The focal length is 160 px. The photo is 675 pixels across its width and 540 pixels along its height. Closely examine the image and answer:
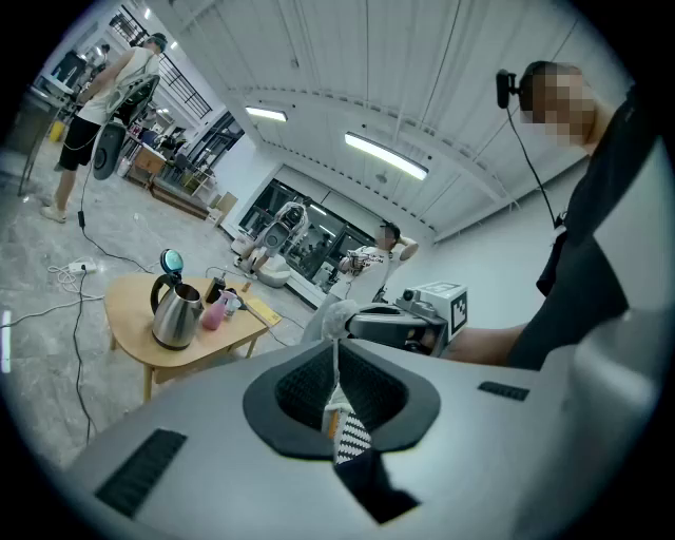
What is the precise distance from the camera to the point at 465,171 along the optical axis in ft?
4.493

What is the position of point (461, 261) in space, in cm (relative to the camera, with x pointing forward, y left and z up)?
(204.3, -188.3, 8.7)

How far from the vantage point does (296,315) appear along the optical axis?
2.565 meters

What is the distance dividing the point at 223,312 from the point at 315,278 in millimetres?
3061

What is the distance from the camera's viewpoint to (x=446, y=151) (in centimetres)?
137.6

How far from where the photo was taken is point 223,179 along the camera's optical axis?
381.2cm

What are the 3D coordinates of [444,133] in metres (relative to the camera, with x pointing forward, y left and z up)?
(1.258, -1.208, 1.494)

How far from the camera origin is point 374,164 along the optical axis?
2513 millimetres

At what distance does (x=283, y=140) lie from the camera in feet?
10.866

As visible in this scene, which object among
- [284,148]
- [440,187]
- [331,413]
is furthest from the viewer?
[284,148]

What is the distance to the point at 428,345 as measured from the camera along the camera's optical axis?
19.2cm

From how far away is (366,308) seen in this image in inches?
9.01

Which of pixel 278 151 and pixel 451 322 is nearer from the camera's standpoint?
pixel 451 322

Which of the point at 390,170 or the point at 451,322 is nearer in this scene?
the point at 451,322

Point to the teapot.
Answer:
(174, 316)

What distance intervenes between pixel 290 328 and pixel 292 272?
5.029 feet

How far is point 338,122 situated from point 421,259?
2.998 m

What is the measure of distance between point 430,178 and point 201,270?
346.1cm
